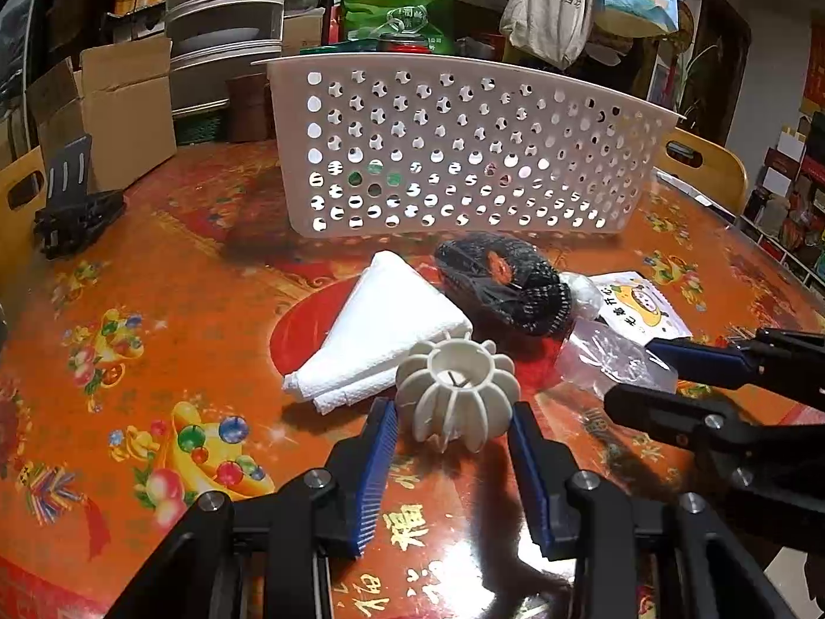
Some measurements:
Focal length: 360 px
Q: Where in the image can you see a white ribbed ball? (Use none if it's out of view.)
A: <456, 394>
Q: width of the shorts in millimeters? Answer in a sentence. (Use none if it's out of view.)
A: none
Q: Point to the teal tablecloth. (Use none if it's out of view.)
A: none
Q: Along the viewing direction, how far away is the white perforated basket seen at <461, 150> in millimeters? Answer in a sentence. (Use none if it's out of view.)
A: Measured from the camera, the white perforated basket seen at <461, 150> is 195 millimetres away.
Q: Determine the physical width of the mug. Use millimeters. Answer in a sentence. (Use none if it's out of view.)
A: none
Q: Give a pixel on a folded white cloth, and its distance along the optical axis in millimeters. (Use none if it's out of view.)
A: <378, 334>, 138 millimetres
